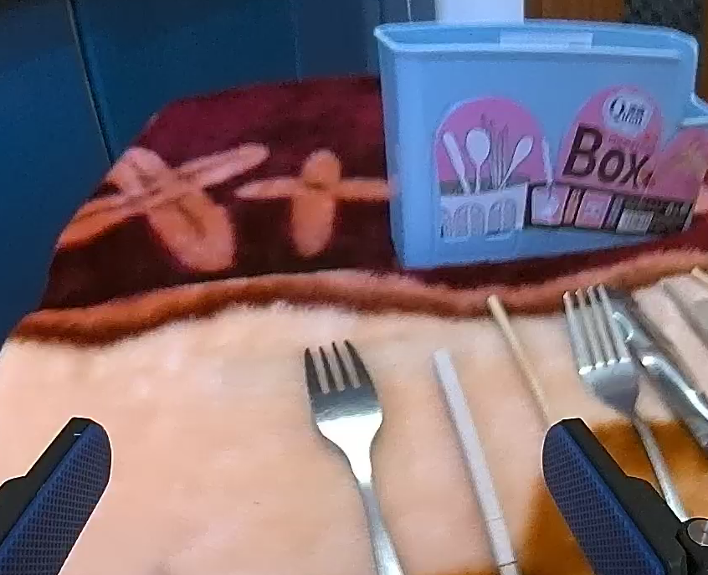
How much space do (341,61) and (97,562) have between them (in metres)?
1.148

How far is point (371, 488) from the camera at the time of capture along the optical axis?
16.0 cm

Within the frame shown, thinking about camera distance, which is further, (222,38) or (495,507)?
(222,38)

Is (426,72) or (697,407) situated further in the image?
(426,72)

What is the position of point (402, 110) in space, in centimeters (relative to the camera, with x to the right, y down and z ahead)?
(2.1, -7.6, 21.3)

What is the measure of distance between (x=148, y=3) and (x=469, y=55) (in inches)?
25.08

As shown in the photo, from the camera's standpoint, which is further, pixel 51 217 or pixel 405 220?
pixel 51 217

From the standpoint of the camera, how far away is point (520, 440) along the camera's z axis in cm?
17.1

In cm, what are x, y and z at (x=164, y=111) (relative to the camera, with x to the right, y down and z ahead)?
(-18.6, -17.3, 46.4)

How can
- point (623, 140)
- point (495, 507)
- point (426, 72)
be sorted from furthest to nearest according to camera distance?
point (623, 140) > point (426, 72) > point (495, 507)

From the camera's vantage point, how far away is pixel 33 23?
1.595ft

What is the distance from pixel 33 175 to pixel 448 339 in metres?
0.595

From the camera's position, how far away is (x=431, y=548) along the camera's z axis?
0.471 feet

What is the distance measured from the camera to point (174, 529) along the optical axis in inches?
5.94

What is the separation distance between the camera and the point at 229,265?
0.272 metres

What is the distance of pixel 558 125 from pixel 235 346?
0.172 meters

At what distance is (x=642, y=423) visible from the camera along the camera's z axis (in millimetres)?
168

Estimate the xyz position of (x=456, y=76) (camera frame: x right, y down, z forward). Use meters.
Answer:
(0.043, -0.086, 0.198)

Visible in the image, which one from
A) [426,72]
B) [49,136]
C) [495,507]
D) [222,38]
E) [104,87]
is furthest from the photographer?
[222,38]

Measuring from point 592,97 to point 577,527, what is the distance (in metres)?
0.186

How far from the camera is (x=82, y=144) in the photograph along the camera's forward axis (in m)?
0.617

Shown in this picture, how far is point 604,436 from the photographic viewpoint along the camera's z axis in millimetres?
167

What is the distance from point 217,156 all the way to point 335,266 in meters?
0.166
